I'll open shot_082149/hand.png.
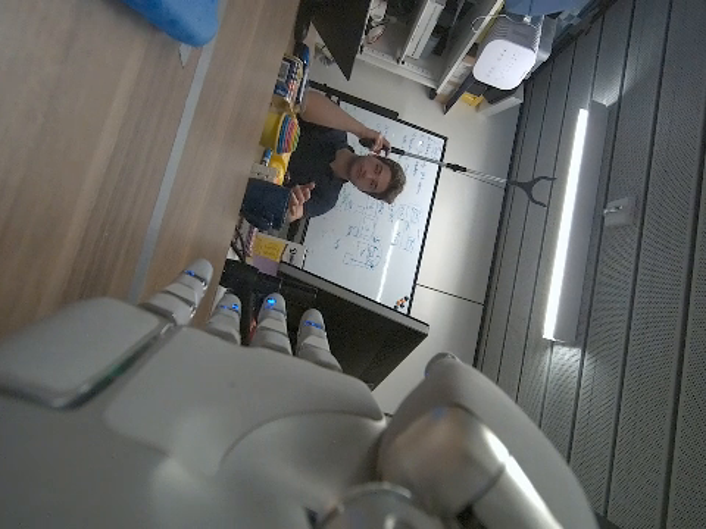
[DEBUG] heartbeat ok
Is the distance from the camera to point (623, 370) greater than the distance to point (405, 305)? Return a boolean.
false
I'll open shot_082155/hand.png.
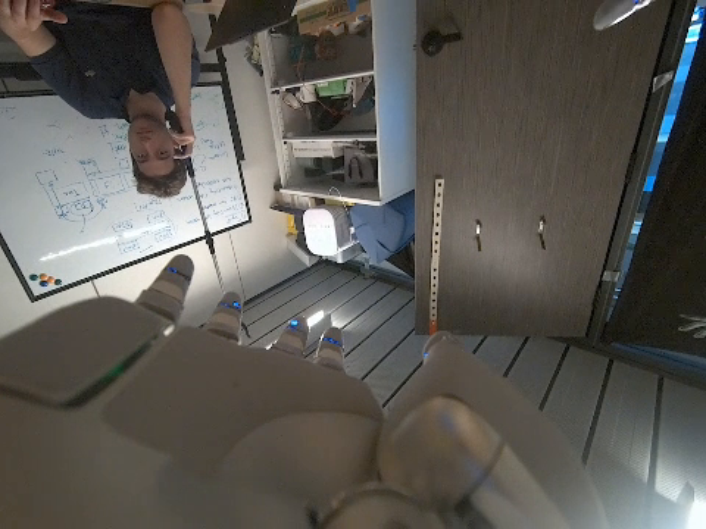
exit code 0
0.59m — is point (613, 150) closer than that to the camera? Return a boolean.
false
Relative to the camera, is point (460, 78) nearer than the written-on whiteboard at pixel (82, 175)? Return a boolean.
true
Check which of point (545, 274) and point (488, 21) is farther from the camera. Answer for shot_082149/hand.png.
point (545, 274)
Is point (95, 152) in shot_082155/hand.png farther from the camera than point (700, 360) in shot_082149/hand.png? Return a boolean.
true
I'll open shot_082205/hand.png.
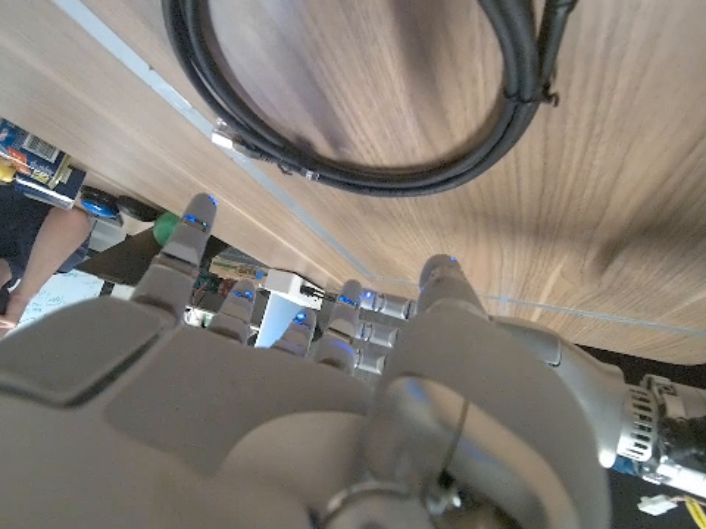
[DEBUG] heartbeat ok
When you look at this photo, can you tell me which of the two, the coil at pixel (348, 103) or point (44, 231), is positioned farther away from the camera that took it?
point (44, 231)
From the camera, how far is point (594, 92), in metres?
0.15m
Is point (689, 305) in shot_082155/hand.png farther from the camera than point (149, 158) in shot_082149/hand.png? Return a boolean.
true
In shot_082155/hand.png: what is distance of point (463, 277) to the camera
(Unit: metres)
1.40m
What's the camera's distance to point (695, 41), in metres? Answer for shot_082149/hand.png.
1.68m
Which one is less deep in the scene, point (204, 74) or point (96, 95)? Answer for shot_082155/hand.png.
point (96, 95)
